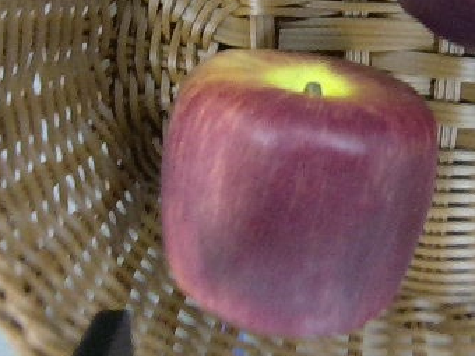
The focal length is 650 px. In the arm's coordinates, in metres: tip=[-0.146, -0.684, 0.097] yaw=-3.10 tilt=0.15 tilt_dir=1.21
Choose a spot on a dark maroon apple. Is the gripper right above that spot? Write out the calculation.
Dark maroon apple: pixel (299, 154)
Spot straight below the gripper: (324, 314)
Offset right in the image ≈ -0.006 m
Offset up in the image ≈ 0.043 m
Image right, in the arm's axes = (cos(yaw), sin(yaw)) = (cos(-3.10), sin(-3.10)) = (-0.999, -0.042)
Image up, in the arm's axes = (-sin(yaw), cos(yaw)) = (0.042, -0.999)
Move = offset right × image right + offset up × image up = -0.006 × (-0.999, -0.042) + 0.043 × (0.042, -0.999) = (0.008, -0.043) m
Target = tip + move = (-0.146, -0.684) + (0.008, -0.043) = (-0.138, -0.727) m
Distance to move = √(0.008² + (-0.043)²) = 0.044 m
Lined up (within 0.02 m)? 0.044 ≥ 0.02, so no
